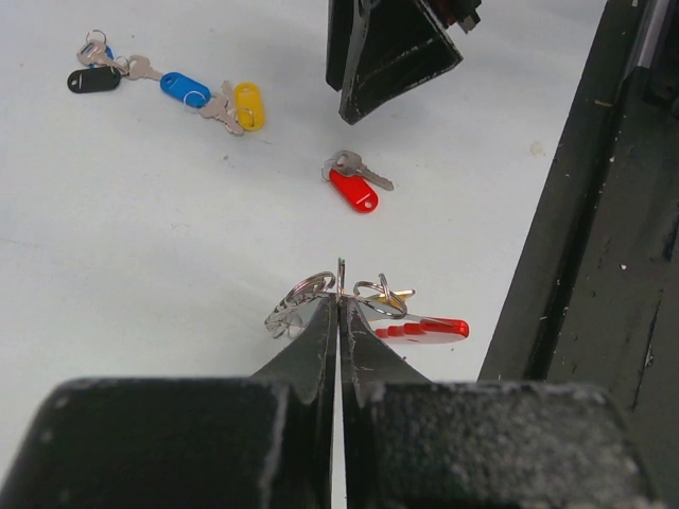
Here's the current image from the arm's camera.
Q1. If a cloth is pulled across the picture starting from the left edge, which gets covered first: the yellow key seen at 246,92 or the red tag seen at 364,200?
A1. the yellow key

Q2. With the camera looking straight north, which compass direction, east or west, leads from the blue key seen at 185,89 toward the red tag seen at 364,200?
A2. east

Q3. If the picture were flipped upside down, would the blue key seen at 185,89 be above the red tag seen at 364,200?
A3. no

